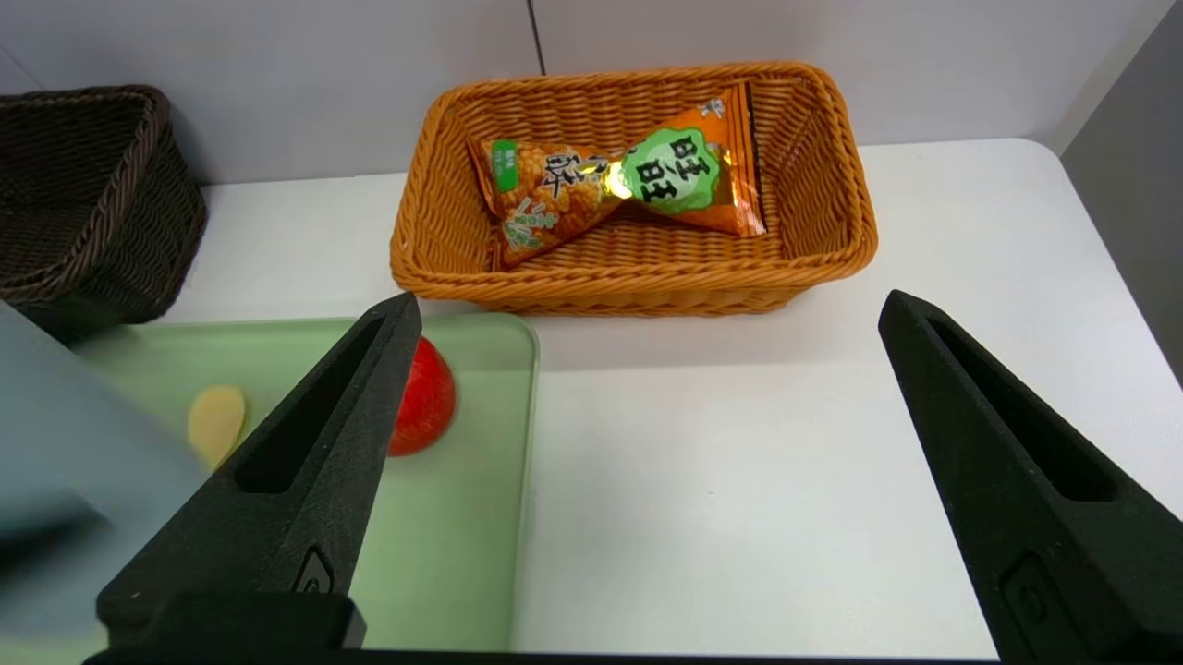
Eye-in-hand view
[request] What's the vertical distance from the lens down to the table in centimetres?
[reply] 36.3 centimetres
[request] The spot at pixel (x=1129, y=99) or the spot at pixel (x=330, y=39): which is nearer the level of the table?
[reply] the spot at pixel (x=1129, y=99)
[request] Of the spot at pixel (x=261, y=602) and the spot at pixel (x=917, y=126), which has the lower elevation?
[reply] the spot at pixel (x=917, y=126)
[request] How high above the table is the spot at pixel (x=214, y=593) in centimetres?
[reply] 30.4 centimetres
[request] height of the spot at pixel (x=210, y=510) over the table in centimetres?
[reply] 29.8 centimetres
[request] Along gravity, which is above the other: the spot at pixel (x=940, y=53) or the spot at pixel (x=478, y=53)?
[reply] the spot at pixel (x=478, y=53)
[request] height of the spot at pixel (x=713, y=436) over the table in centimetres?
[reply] 0.0 centimetres
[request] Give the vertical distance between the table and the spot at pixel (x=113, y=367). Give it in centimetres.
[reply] 0.0 centimetres
